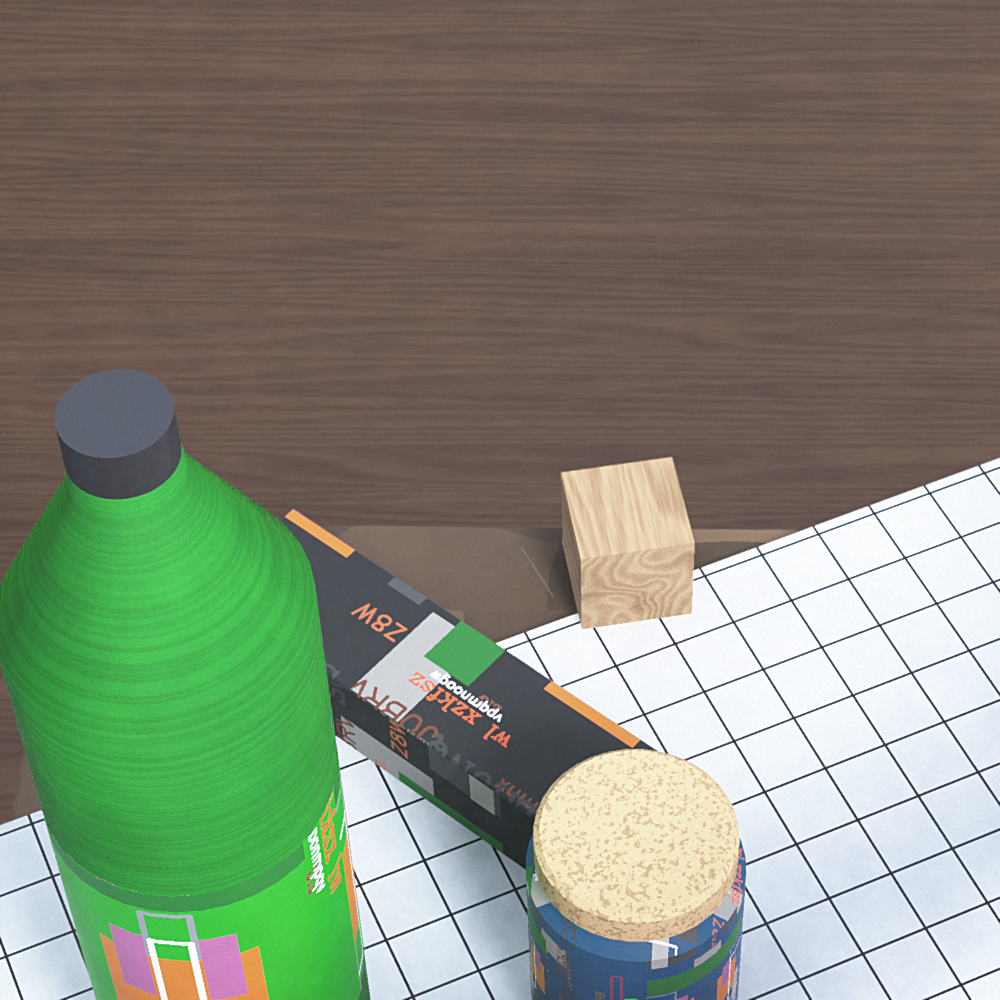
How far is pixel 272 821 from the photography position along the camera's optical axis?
76.5 centimetres

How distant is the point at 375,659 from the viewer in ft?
3.192

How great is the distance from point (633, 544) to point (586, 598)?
30 mm

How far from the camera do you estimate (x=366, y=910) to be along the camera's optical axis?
950 mm

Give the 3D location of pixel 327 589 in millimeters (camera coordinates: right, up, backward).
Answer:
(-63, -33, -994)

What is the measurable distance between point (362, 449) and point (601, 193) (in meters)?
0.359

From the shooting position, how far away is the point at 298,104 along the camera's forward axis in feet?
8.240

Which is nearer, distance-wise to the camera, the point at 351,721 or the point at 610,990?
the point at 610,990

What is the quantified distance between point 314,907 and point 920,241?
1651mm

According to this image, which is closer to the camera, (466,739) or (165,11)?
(466,739)

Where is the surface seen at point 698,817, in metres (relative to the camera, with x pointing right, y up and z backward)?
(0.061, -0.098, -0.846)

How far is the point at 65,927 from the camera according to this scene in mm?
950

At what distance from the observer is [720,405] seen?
225.6 cm

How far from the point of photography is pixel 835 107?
2486 millimetres

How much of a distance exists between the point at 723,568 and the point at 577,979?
0.233 meters

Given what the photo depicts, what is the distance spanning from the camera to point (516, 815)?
36.82 inches
